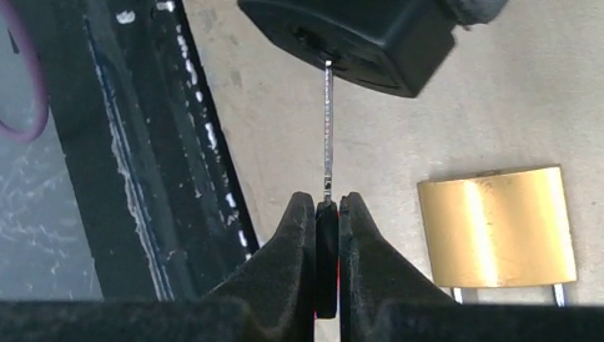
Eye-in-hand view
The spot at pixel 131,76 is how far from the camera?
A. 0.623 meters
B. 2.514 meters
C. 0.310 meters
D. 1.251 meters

C.

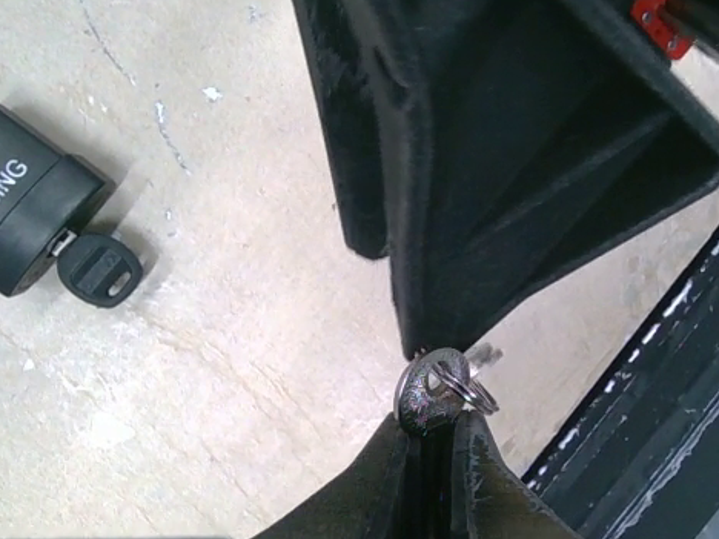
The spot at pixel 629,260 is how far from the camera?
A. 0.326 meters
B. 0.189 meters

A.

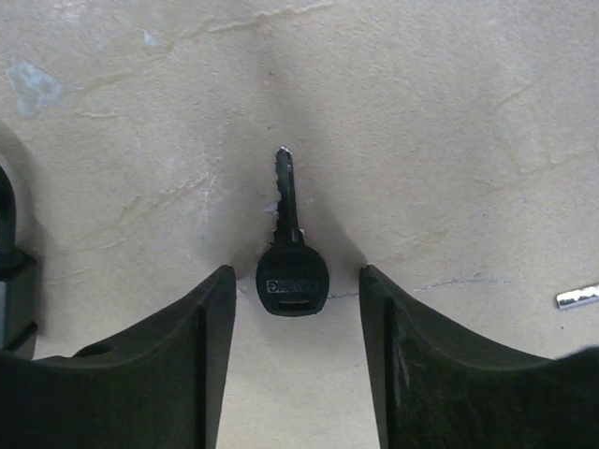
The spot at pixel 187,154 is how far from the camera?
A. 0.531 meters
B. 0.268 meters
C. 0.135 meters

C.

